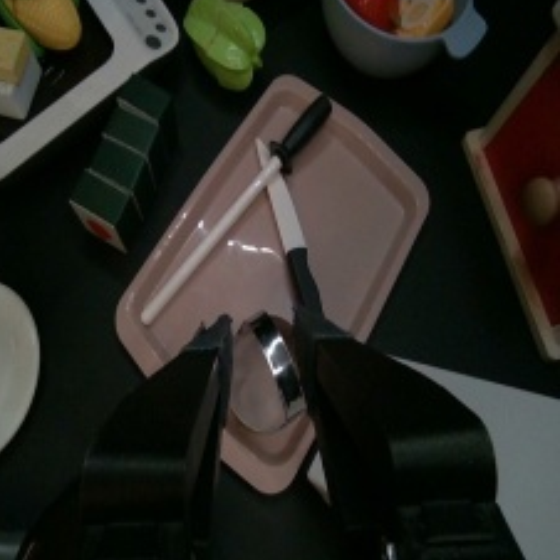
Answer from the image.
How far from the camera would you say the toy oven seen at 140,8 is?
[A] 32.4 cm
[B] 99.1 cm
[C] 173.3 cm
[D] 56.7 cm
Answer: A
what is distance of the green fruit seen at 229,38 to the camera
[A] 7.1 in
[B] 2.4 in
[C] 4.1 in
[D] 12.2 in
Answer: D
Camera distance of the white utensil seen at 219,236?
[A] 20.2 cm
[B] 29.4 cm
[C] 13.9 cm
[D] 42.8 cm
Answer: B
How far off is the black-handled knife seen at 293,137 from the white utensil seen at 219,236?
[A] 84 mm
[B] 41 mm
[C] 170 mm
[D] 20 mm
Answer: A
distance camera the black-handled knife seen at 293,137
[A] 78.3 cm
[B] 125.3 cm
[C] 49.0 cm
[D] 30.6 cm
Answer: D
